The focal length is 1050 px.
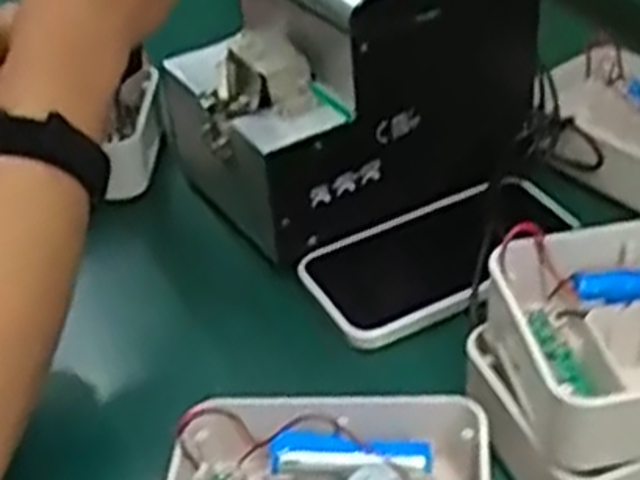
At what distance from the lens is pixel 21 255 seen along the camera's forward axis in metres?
0.425

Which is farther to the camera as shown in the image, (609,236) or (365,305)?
(365,305)

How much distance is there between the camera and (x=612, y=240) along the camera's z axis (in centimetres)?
45.5

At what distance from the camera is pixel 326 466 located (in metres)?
0.434

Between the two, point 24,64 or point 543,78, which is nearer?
point 24,64

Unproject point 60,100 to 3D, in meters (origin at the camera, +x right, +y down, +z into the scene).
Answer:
(-0.124, -0.067, 0.510)

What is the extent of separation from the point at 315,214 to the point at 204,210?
0.110 m

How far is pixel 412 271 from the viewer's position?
0.605m

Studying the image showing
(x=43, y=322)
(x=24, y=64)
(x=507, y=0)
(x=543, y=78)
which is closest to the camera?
(x=43, y=322)

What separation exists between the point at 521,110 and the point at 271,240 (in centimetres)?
16.3

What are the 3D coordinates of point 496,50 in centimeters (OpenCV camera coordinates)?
(9.6, -10.3, 56.2)

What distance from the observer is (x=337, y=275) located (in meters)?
0.587

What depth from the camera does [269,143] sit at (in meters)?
0.553

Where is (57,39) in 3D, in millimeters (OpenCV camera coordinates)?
(-123, -94, 496)

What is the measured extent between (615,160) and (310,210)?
0.190 metres

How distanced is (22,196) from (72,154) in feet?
0.196

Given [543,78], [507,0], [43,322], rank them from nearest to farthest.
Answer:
[43,322]
[507,0]
[543,78]

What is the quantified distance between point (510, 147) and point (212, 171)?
0.177m

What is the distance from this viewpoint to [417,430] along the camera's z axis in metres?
0.445

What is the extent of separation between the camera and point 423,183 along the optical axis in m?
0.587

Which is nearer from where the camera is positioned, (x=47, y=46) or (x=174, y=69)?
(x=47, y=46)

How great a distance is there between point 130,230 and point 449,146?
0.208 m

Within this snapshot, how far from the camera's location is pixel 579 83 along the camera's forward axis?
0.669 meters
